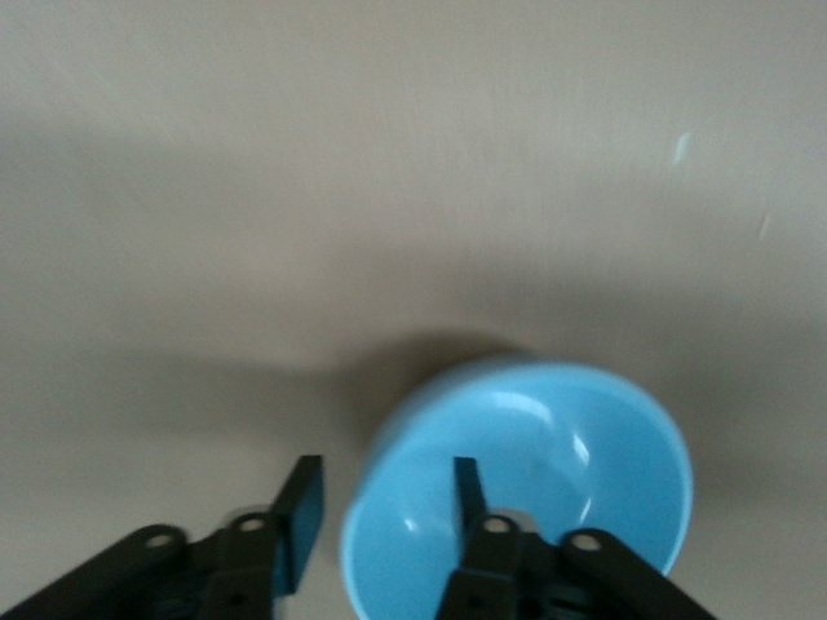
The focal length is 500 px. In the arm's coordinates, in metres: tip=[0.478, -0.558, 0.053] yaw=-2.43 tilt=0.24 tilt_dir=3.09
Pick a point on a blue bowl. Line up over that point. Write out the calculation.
Blue bowl: pixel (569, 465)
Going straight down, the gripper lands at: (371, 432)
Error right in the image ≈ 0.084 m
Error up in the image ≈ -0.018 m
Image right, in the arm's axes = (cos(yaw), sin(yaw)) = (cos(-2.43), sin(-2.43)) = (-0.757, -0.653)
Image up, in the arm's axes = (-sin(yaw), cos(yaw)) = (0.653, -0.757)
Move = error right * image right + error up * image up = 0.084 * (-0.757, -0.653) + (-0.018) * (0.653, -0.757) = (-0.075, -0.041) m
Target = tip + move = (0.478, -0.558) + (-0.075, -0.041) = (0.403, -0.599) m
Distance to move = sqrt((-0.075)^2 + (-0.041)^2) = 0.085 m
Lined up to begin with (within 0.02 m)? 0.085 >= 0.02, so no
